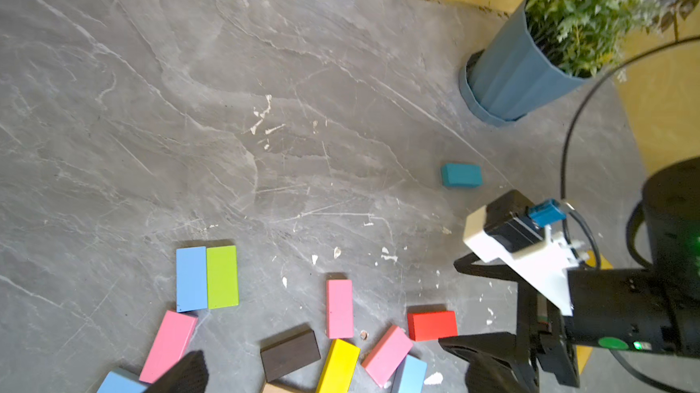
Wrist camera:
Q: Would you disagree or agree with calling it a mistake to say the teal block located at 459,175 is left of the gripper from the camera's view?
[A] disagree [B] agree
A: B
Q: Tapping the light blue block located at 411,372 on its left side as the camera sees it: will that move the light blue block located at 411,372 away from the dark brown block located at 288,355?
[A] yes [B] no
A: A
Q: Suppose the picture is drawn on a screen starting at its bottom row. Which shows up first, the teal block located at 459,175 or the light blue block located at 411,372?
[A] the teal block [B] the light blue block
A: B
Q: Horizontally speaking, is the dark brown block located at 288,355 between the light blue block located at 411,372 and the left edge of the image?
[A] no [B] yes
A: B
Q: After a 180-degree roll of the camera about its lens axis, is the teal block located at 459,175 pictured to the right or left of the yellow block located at 336,377?
[A] right [B] left
A: B
